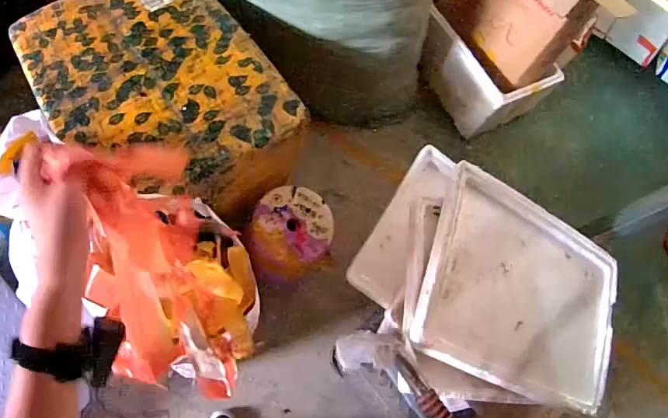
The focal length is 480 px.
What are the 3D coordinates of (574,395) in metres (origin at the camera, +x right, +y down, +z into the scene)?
(0.607, 0.441, 1.002)

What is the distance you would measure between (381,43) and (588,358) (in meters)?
1.085

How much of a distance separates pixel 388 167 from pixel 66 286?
1.358 metres

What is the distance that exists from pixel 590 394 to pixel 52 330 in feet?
3.889

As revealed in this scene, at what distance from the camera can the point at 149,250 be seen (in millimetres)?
492

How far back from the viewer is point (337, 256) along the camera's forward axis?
4.549 feet

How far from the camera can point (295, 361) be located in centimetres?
140.8

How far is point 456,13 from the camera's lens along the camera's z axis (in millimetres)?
1780

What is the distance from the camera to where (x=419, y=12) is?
4.615ft

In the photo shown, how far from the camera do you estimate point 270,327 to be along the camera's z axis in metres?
1.408

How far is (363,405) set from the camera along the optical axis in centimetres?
134.4

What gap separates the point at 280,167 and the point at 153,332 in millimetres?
709

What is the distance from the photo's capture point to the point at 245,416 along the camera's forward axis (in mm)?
1406

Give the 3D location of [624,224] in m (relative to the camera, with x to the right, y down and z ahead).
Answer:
(1.096, 0.050, 1.548)

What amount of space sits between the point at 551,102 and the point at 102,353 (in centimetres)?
217.6

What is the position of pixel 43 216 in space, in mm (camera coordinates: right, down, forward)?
(-246, 5, 352)

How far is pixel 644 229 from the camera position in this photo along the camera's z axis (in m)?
1.585
